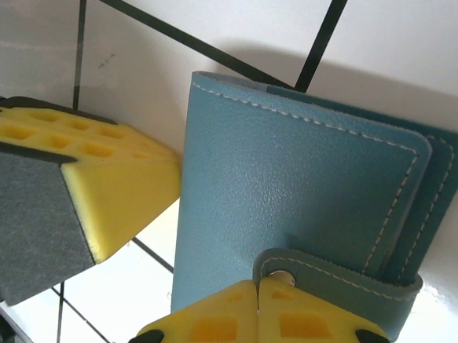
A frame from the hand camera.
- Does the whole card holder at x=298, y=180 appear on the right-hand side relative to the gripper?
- yes
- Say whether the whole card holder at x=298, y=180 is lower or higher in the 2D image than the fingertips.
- higher
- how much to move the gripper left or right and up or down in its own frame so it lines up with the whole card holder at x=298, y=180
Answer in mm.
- 11 mm to the right, 34 mm up
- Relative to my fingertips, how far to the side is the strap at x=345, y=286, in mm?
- 25 mm to the right
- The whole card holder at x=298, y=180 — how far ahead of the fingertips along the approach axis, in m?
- about 0.010 m
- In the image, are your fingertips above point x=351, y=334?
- yes
